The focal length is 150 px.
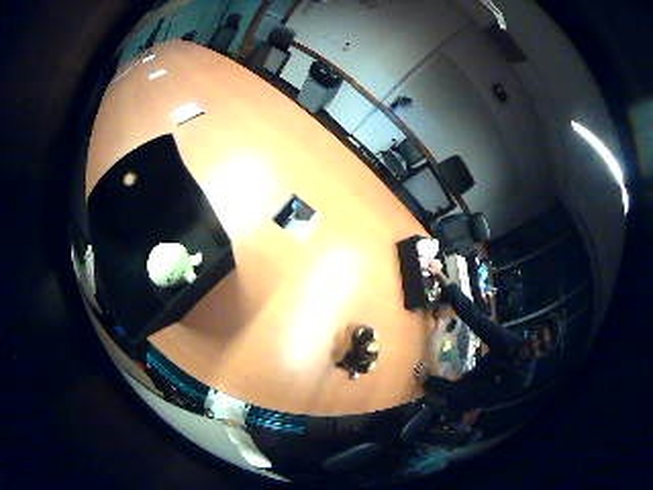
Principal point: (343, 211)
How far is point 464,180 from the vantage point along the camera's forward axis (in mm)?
868

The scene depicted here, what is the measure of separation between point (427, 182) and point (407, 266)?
0.758 meters

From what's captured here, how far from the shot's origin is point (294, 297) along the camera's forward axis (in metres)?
0.442

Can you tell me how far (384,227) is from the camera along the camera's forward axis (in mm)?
886

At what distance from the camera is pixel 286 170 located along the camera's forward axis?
2.135 ft

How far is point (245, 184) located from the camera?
0.506m

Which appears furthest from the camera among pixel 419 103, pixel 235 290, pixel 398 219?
pixel 419 103

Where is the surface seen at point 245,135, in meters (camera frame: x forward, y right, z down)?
(0.588, -0.468, -0.339)

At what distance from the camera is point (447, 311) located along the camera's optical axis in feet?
2.649

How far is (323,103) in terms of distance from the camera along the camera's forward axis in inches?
88.85

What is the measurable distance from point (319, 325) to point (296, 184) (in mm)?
559

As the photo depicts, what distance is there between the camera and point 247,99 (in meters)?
0.684

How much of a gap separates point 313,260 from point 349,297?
0.688 ft

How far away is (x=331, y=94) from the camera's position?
7.173 feet

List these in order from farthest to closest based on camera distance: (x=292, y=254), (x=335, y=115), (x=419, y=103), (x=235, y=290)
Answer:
(x=335, y=115)
(x=419, y=103)
(x=292, y=254)
(x=235, y=290)

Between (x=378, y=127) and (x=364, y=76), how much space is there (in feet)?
2.887

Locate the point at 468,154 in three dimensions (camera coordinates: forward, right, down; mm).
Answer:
(2074, 2048, -924)

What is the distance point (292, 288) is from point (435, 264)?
846 millimetres

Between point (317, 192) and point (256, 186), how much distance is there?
0.888 feet

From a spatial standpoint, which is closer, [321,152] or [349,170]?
[321,152]

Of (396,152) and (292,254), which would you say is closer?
(292,254)

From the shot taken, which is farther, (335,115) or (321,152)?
(335,115)

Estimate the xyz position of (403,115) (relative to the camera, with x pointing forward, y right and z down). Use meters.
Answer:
(2.132, 0.892, -1.490)
